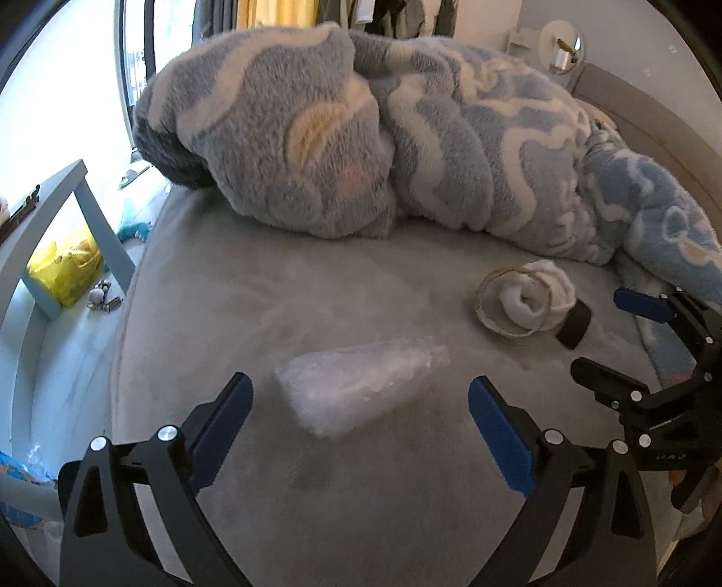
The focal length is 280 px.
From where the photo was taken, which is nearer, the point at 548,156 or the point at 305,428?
the point at 305,428

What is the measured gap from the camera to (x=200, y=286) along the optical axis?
0.506 ft

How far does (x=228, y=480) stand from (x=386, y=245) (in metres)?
0.182

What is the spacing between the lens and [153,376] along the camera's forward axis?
0.117 meters

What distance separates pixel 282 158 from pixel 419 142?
0.090 meters

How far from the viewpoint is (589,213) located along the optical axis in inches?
8.91

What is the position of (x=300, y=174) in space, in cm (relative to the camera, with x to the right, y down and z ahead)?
(-3.1, -6.6, 13.4)

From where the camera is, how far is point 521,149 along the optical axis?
0.166 m

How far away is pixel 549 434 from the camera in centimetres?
6.3

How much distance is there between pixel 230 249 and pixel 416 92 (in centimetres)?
17.1

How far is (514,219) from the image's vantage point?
0.188 meters

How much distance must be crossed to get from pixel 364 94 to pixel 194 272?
155 millimetres

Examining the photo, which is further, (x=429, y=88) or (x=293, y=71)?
(x=429, y=88)

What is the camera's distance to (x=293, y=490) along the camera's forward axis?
9.1 cm

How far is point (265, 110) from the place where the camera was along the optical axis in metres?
0.106

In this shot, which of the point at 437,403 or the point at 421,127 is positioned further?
the point at 421,127

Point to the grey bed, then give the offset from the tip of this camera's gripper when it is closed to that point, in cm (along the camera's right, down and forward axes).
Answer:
(316, 497), offset (-1.7, 4.5, -4.0)

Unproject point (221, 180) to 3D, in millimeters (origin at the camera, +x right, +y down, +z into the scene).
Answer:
(-73, -63, 124)
